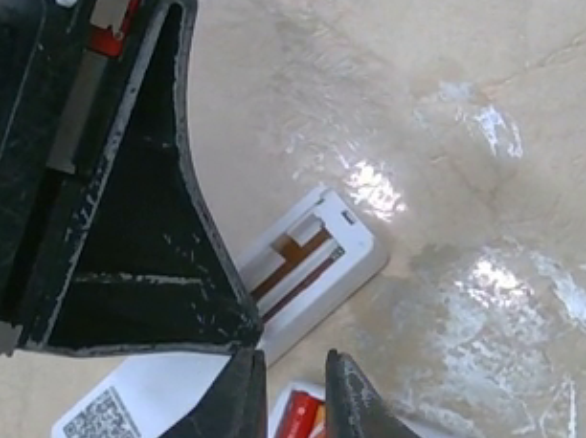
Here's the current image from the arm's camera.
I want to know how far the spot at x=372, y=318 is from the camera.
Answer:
0.280 m
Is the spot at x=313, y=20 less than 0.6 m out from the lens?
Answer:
yes
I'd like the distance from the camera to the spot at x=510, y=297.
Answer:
0.262 m
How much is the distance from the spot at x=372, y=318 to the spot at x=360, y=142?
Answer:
0.073 m
